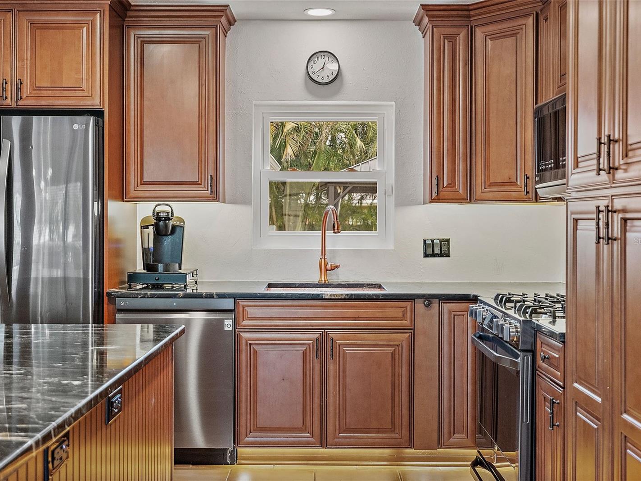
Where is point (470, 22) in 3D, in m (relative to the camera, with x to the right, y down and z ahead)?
(0.81, -1.18, 3.06)

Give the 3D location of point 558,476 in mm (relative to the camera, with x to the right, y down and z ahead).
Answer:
(825, 816, 1968)

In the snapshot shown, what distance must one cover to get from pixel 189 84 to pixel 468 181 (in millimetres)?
1605

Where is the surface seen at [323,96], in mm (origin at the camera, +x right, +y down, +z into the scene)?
(20, -865, 3403)

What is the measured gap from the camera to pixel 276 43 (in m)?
3.38

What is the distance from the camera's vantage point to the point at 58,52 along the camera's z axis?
2840 mm

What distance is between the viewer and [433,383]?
288 cm

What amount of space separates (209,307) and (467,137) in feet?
5.37

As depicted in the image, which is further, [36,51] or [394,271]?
[394,271]

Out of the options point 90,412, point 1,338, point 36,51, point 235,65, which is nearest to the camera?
point 90,412

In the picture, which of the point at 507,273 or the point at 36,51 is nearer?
the point at 36,51

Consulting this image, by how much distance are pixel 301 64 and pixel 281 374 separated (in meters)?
1.82

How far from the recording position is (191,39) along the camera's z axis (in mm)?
3062

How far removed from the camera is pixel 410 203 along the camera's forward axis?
343 centimetres

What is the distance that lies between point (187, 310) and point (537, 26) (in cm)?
230

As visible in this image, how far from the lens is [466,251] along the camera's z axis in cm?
343

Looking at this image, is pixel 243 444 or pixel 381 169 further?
pixel 381 169

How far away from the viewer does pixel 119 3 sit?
293cm

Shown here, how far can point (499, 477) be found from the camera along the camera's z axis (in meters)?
2.42

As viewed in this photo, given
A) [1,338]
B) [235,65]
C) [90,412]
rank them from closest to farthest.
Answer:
1. [90,412]
2. [1,338]
3. [235,65]

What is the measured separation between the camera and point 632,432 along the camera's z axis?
1509 millimetres

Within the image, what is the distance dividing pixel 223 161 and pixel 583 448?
224 centimetres

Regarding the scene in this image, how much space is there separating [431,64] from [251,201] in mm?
1296
